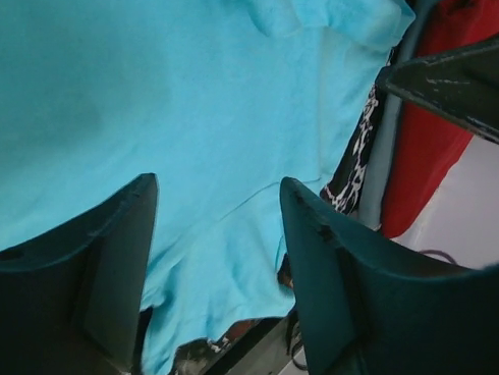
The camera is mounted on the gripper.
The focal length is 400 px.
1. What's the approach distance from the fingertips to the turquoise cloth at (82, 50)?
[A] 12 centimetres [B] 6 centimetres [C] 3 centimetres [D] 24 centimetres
[C]
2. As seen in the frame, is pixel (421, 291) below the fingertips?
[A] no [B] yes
[B]
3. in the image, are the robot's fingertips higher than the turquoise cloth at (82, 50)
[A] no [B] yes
[A]
